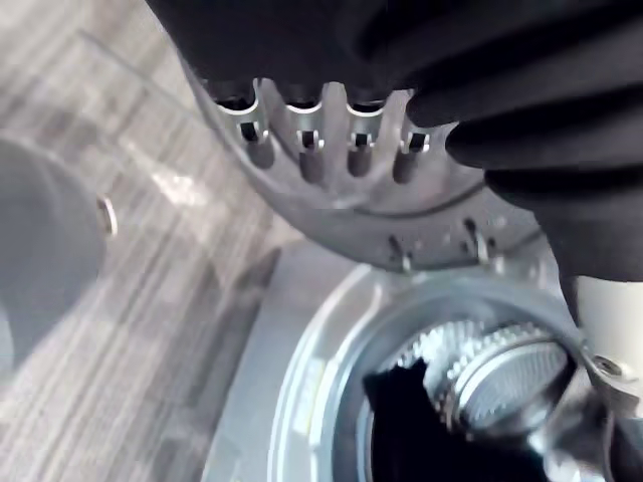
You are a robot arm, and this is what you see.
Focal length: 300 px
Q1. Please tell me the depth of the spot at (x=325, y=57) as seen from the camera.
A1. It's 2.9 in away.

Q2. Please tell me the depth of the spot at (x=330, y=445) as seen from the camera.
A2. It's 14.4 in away.

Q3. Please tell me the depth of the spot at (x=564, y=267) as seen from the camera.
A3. It's 3.8 in away.

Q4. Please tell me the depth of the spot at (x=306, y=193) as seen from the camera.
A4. It's 13.9 in away.

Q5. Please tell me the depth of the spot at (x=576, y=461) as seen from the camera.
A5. It's 10.1 in away.

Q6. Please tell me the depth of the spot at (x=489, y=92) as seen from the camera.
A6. It's 2.4 in away.

